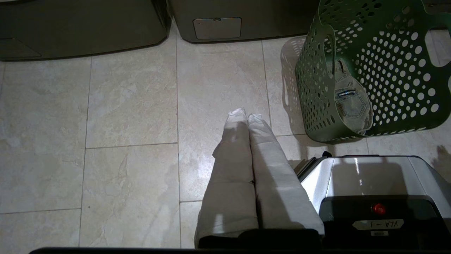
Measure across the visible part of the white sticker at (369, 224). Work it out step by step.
Physical span ≈ 11.5 cm
Endpoints: (352, 225), (403, 223)
Span in pixels = √((403 − 352)² + (225 − 223)²) = 51 px
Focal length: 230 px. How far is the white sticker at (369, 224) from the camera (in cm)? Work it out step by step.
Distance from the camera = focal length × physical span / span in pixels = 230 × 11.5 / 51 = 51.9 cm
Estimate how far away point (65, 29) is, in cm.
72.3
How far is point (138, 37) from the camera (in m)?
0.799
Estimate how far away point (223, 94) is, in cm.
83.8
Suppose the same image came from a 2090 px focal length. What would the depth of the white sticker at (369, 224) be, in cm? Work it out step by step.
Distance from the camera = focal length × physical span / span in pixels = 2090 × 11.5 / 51 = 471.3 cm
